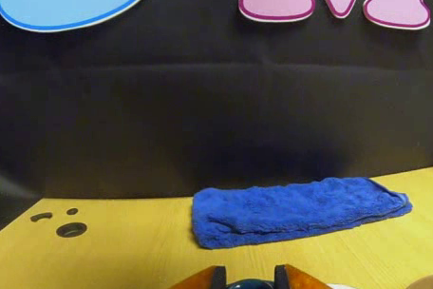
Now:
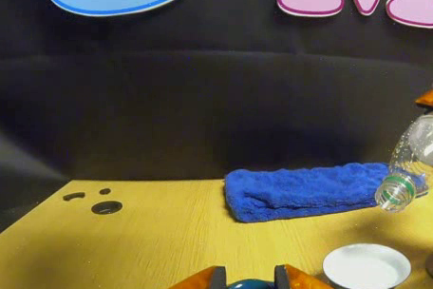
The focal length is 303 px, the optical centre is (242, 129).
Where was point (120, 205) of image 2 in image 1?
[84, 228]
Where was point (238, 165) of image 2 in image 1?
[207, 184]
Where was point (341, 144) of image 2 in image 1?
[316, 159]
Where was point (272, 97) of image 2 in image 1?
[237, 111]
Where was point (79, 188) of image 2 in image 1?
[47, 208]
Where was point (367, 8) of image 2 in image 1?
[341, 9]
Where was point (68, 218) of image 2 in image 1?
[35, 239]
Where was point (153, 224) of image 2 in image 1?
[117, 249]
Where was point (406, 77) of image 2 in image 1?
[387, 84]
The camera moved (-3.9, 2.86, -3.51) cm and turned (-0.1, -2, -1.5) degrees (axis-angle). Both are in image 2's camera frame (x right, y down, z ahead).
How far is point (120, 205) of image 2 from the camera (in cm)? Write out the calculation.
Same point in image 1: (84, 228)
Lens distortion: too large to triangulate
Estimated depth: about 46.1 cm
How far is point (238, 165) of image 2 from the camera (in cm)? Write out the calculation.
Same point in image 1: (207, 184)
Lens distortion: too large to triangulate
Estimated depth: about 55.0 cm
